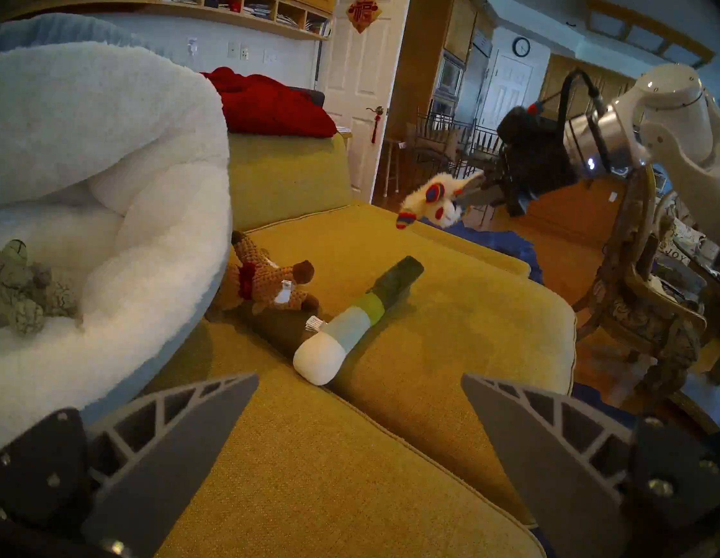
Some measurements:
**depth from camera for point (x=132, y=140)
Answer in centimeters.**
around 28.5 centimeters

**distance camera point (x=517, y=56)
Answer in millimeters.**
around 4089 millimeters

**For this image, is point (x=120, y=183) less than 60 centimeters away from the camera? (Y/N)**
Y

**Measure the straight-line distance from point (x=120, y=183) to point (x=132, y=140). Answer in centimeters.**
around 8.0 centimeters

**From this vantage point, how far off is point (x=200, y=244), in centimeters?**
around 29.9 centimeters

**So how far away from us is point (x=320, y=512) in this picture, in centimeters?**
around 22.7 centimeters

